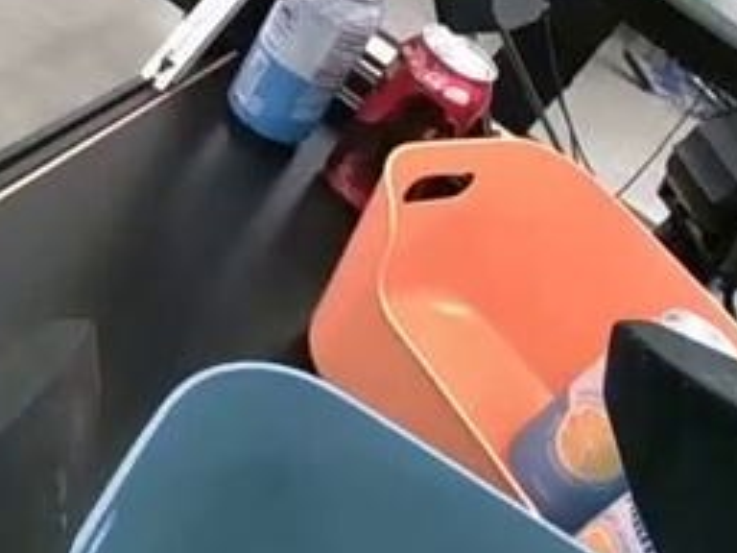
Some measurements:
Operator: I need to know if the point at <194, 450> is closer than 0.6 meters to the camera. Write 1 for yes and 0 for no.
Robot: 1
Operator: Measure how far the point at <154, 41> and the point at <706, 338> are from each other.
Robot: Roughly 195.5 centimeters
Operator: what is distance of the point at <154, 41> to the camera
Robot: Roughly 220.3 centimeters
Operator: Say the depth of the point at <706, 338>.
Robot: Roughly 47.3 centimeters
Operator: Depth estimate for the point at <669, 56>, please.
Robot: Roughly 95.7 centimeters
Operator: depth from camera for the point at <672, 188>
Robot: Roughly 69.8 centimeters
